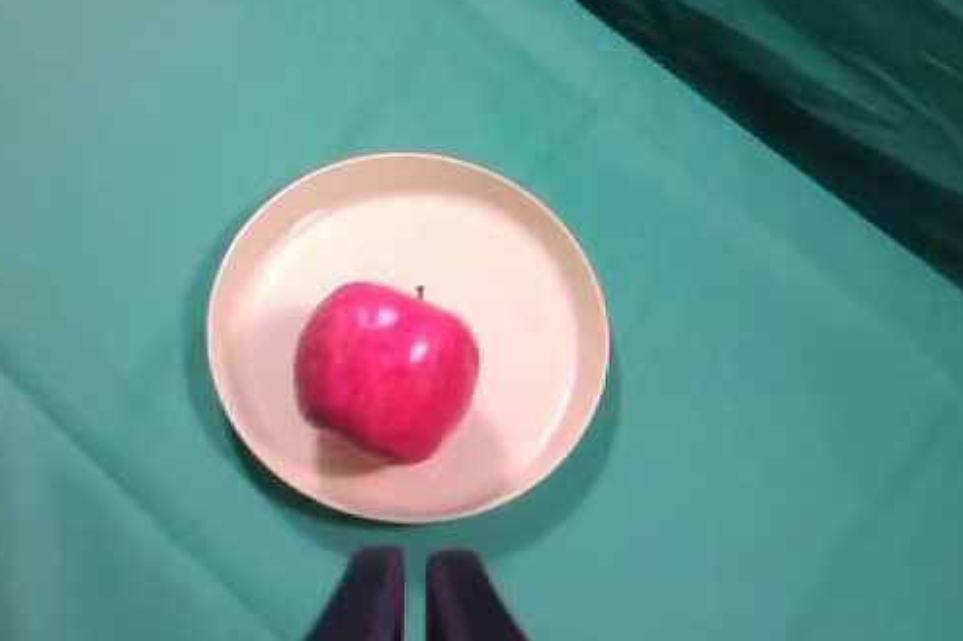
### gripper aperture needed for the apple at pixel (385, 372) in centimetres?
Around 7.9 centimeters

### Say the depth of the apple at pixel (385, 372). [centimetres]
Around 38.9 centimeters

